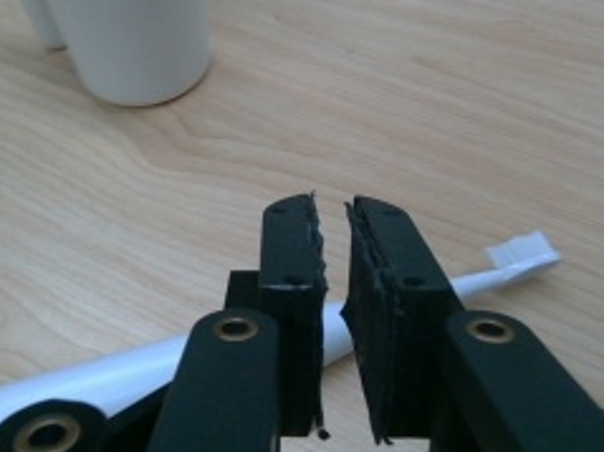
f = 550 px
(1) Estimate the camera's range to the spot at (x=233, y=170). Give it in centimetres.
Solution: It's roughly 24.9 centimetres from the lens.
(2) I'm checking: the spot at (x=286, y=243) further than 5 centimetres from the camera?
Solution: Yes
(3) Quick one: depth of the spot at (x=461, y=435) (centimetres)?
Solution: Somewhere near 7.1 centimetres.
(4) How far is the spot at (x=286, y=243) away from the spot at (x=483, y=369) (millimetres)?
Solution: My estimate is 37 millimetres.
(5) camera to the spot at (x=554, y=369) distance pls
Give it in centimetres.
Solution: I'd estimate 6.5 centimetres.
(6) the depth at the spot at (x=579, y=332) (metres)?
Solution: 0.196 metres, roughly.
